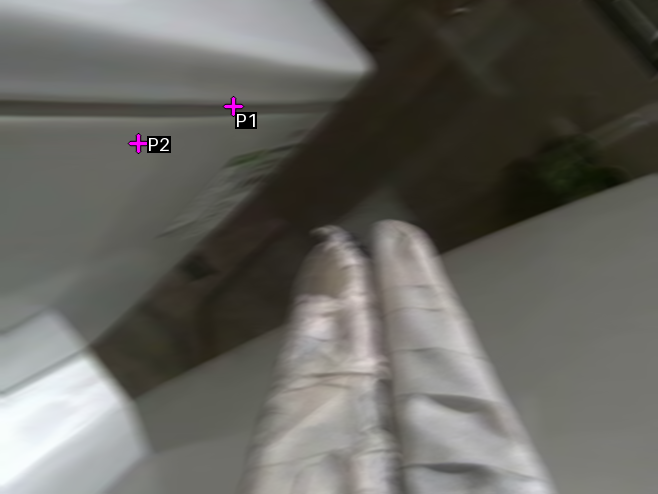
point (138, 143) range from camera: 26.8 cm
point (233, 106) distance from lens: 31.5 cm
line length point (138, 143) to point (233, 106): 6.1 cm
